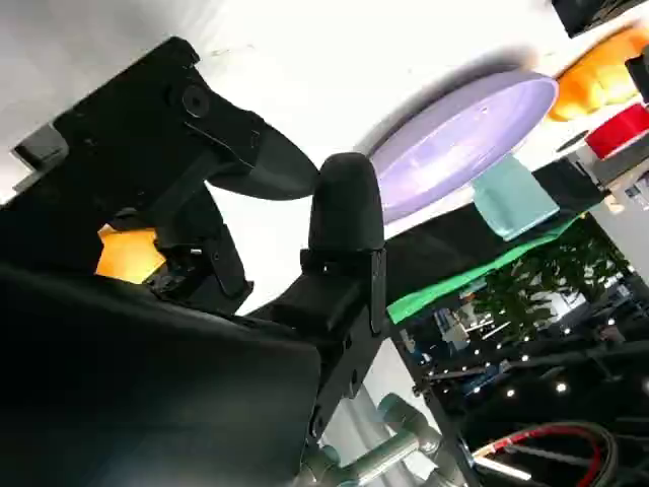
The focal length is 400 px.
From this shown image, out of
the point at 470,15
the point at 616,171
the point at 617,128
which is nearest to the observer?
the point at 470,15

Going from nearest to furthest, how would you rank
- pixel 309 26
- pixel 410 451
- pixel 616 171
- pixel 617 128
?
pixel 309 26, pixel 617 128, pixel 410 451, pixel 616 171

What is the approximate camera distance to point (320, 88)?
19.8 cm

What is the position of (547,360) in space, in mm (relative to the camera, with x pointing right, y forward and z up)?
(2552, 4530, -1306)

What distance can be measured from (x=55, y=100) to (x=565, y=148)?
77.9 cm

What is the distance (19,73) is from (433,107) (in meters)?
0.220

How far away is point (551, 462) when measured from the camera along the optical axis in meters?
4.112

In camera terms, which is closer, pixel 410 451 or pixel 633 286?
pixel 410 451

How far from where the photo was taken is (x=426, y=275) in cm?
96.5

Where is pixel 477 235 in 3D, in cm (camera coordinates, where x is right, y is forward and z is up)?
(38.7, 100.9, 2.9)

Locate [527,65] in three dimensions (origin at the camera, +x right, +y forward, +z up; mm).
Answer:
(153, 298, 138)

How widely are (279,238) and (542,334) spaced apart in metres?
5.070

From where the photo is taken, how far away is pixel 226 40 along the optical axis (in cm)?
14.4

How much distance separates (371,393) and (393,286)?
102.9 cm

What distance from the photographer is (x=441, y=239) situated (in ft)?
3.251

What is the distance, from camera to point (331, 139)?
0.819 ft

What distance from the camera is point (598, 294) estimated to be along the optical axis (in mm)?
4326

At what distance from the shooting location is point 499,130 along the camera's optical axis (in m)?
0.370

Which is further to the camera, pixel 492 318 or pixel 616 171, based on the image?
pixel 492 318

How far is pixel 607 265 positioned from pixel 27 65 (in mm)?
5164

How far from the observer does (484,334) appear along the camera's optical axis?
4813 millimetres

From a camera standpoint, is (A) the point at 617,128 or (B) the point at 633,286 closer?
(A) the point at 617,128

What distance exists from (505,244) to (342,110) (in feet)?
3.017
